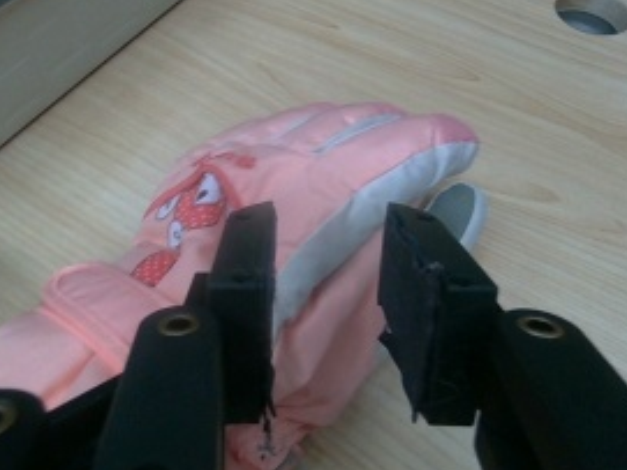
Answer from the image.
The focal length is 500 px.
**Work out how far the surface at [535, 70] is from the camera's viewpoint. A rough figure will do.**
~0.32 m

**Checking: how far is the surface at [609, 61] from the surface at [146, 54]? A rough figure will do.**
~0.29 m

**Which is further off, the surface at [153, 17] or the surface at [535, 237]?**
the surface at [153, 17]

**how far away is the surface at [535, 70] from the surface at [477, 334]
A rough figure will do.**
~0.29 m

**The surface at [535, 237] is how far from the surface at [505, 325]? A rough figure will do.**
~0.20 m

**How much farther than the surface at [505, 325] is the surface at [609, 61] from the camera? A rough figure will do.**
~0.25 m

